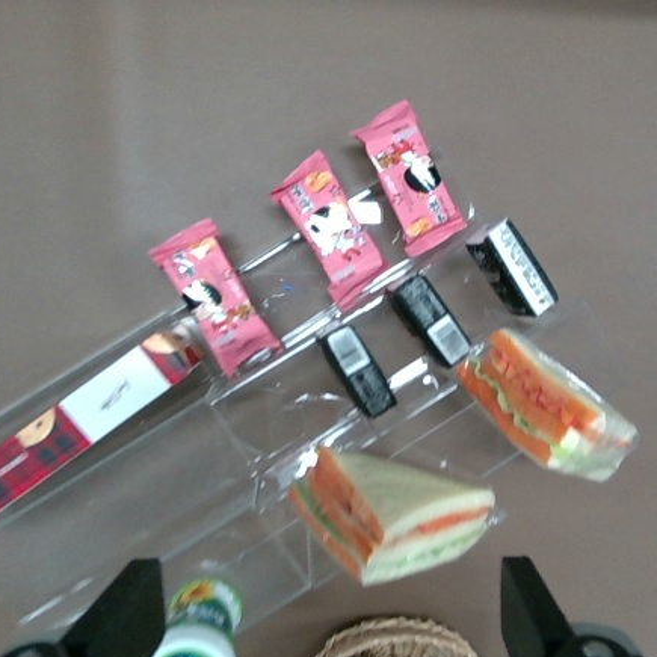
the sandwich located at (391, 520) estimated length:
0.132 m
the sandwich located at (391, 520) depth value:
0.328 m
